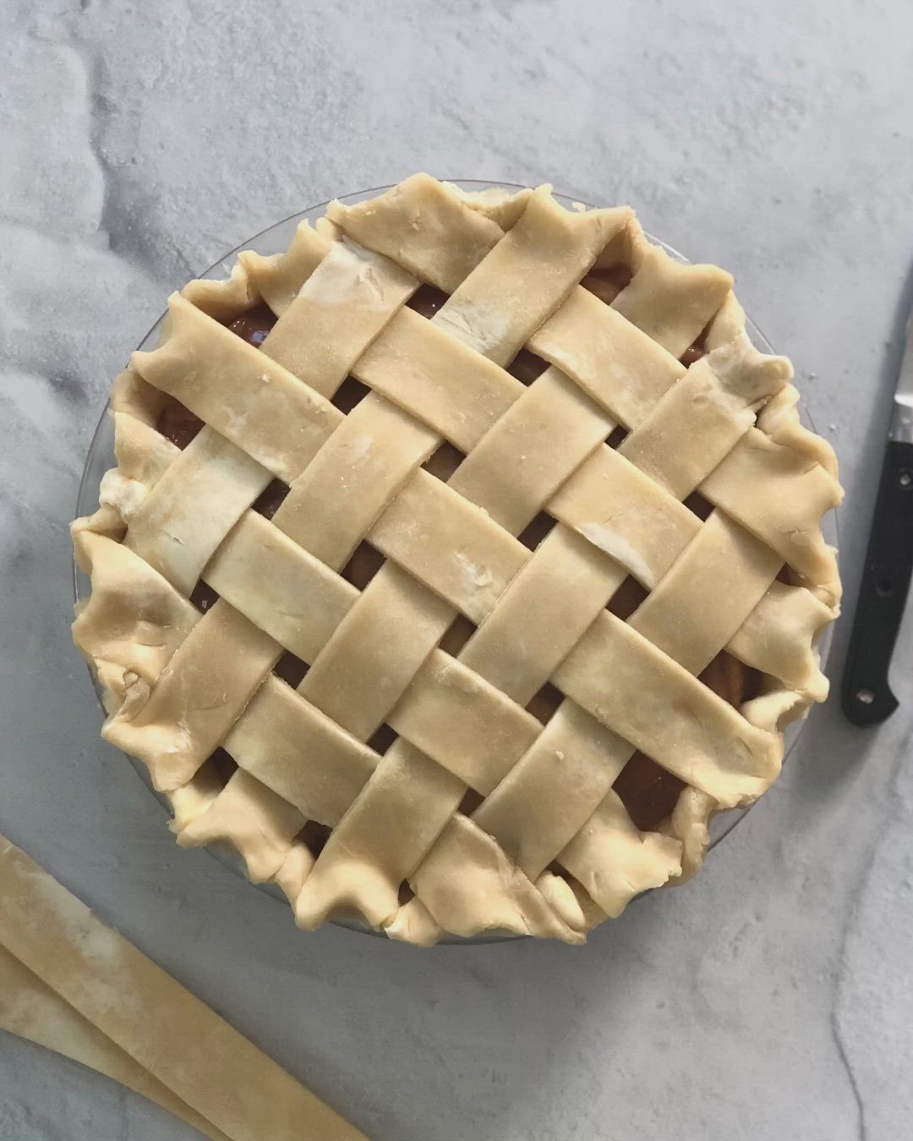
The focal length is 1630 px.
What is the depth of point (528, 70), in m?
0.58
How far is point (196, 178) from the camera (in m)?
0.58
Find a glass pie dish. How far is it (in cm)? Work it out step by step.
Pixel: (107, 460)
Endpoints: (159, 323), (729, 825)
Apparent size = √((729 − 159)² + (825 − 323)²) = 760 px
Real size ≈ 25.5 cm
Depth = focal length × real size / apparent size = 1630 × 25.5 / 760 = 54.7 cm
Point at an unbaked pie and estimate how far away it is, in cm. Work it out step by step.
Pixel: (461, 563)
Endpoints: (205, 842), (718, 271)
Apparent size = √((718 − 205)² + (842 − 271)²) = 768 px
Real size ≈ 22.3 cm
Depth = focal length × real size / apparent size = 1630 × 22.3 / 768 = 47.3 cm
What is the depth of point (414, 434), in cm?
47.3
